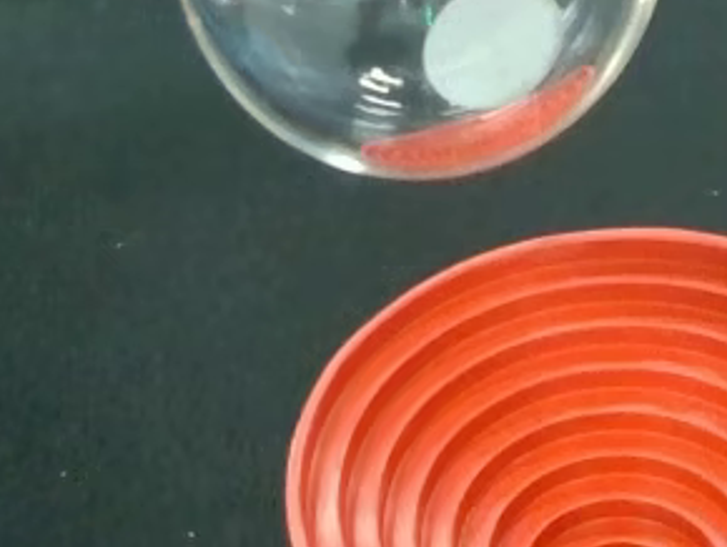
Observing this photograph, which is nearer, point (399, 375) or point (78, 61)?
point (399, 375)

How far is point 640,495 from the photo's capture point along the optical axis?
249mm

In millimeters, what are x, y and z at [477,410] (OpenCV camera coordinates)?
(18, 22, 246)

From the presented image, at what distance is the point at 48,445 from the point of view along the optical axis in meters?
0.299

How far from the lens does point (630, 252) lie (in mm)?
248

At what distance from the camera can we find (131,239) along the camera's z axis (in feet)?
1.125

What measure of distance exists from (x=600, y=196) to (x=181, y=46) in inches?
4.93

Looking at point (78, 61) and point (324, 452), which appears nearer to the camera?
point (324, 452)

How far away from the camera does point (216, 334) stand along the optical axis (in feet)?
1.038

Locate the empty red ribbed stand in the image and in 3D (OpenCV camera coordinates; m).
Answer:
(640, 545), at (0.045, 0.044, 0.249)

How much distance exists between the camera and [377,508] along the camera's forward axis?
23.0 cm

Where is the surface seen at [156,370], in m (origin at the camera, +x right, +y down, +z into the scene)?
(-0.042, 0.020, 0.311)

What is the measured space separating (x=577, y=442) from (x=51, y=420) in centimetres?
11.2

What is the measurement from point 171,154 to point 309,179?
37 mm

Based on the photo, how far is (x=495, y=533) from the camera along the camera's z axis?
0.790 feet

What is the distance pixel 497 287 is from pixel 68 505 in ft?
0.314

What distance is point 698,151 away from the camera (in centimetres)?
33.8

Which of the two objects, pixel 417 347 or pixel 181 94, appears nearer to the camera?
pixel 417 347
